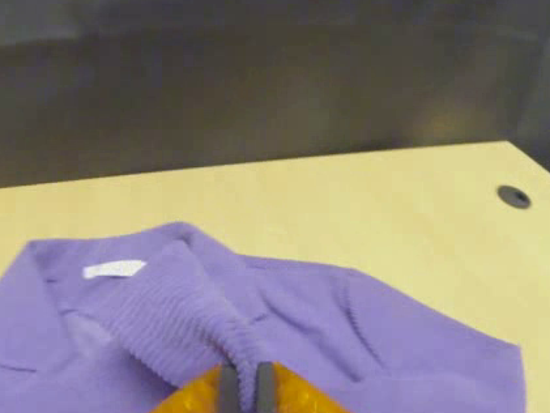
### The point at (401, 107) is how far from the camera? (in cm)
59.4 cm

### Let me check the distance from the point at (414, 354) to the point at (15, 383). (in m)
0.300 m

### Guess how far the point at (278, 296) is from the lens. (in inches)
13.6 in

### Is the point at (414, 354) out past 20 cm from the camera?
Yes

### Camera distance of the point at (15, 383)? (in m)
0.236 m

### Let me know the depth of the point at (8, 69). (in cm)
39.3 cm

